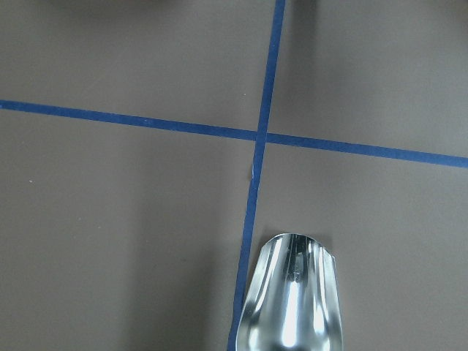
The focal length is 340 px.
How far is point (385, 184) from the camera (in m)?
0.34
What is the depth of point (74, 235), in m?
0.36
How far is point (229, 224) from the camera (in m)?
0.35
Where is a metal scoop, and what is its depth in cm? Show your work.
Location: (291, 308)
Edge pixels: (248, 292), (336, 292)
Apparent size = 336 − 248 = 88 px
Real size ≈ 8.5 cm
Depth = focal length × real size ÷ apparent size = 340 × 8.5 ÷ 88 = 32.8 cm
